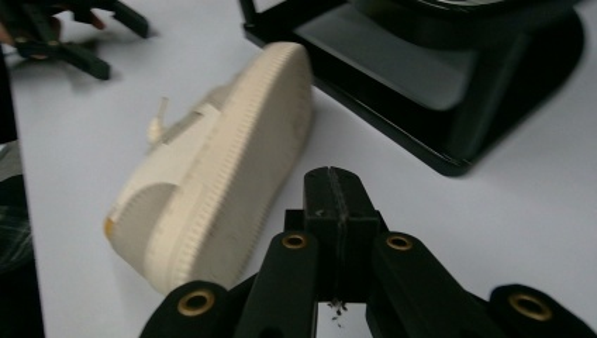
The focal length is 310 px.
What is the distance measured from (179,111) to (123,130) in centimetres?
5.2

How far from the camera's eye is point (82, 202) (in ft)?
0.736

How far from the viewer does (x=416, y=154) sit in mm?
200

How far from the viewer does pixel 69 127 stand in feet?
0.928

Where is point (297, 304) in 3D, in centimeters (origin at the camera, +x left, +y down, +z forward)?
(0.0, 2.4, 5.3)

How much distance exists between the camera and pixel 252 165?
0.513ft

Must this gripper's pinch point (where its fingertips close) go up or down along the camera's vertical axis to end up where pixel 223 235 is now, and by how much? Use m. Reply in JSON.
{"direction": "down", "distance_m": 0.025}

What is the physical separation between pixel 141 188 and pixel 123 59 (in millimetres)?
276

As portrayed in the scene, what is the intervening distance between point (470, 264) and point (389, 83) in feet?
0.489

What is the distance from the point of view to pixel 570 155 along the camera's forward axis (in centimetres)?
18.4

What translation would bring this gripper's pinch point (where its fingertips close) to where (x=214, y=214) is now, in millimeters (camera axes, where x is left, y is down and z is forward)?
(46, 14, 23)

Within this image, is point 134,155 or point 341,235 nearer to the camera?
point 341,235

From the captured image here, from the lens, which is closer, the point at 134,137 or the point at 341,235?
the point at 341,235

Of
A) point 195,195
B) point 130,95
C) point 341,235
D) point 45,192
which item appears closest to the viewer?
point 341,235

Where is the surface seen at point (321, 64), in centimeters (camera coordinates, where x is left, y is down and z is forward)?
(-2.0, -8.9, 25.9)

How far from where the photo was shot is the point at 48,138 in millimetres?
278

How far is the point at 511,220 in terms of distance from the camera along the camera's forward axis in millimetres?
167

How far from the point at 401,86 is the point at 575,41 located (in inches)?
5.19

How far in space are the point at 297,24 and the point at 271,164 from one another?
216mm

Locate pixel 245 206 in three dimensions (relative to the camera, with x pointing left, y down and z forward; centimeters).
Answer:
(2.7, 1.9, 15.8)

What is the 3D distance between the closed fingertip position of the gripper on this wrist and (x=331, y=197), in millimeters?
27

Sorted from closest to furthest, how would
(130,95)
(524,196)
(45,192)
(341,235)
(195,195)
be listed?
(341,235) → (195,195) → (524,196) → (45,192) → (130,95)

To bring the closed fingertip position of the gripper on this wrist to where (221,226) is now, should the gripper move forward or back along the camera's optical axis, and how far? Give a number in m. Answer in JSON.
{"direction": "forward", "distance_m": 0.028}

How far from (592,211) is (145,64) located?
388mm

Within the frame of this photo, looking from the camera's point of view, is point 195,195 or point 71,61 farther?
point 71,61

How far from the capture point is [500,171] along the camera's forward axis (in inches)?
7.30

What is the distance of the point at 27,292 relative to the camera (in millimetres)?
258
